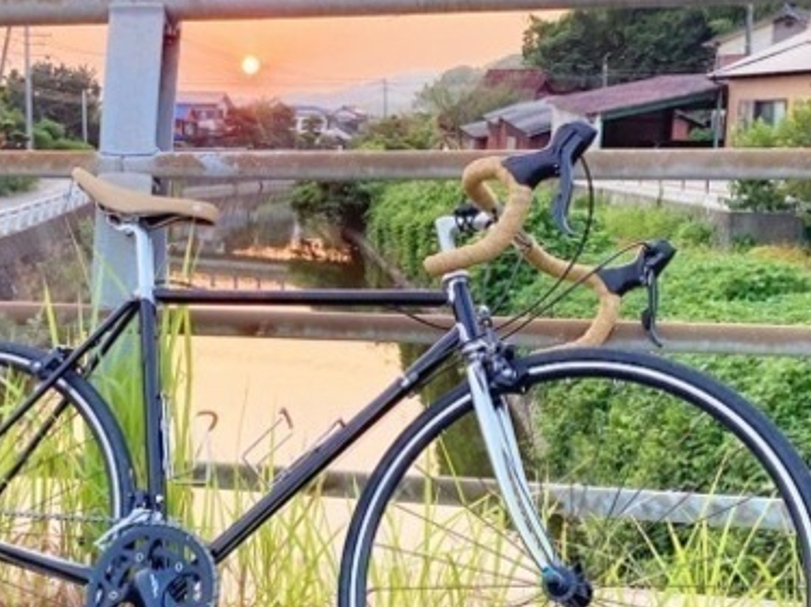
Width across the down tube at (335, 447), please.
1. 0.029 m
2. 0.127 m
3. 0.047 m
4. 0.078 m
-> 1
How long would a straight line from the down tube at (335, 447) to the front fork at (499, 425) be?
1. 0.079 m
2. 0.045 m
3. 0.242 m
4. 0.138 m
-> 3
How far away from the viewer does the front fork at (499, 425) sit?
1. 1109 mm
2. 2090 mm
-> 2
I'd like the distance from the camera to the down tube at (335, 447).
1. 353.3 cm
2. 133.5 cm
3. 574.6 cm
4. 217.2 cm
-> 4
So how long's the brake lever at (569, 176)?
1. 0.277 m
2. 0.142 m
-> 2
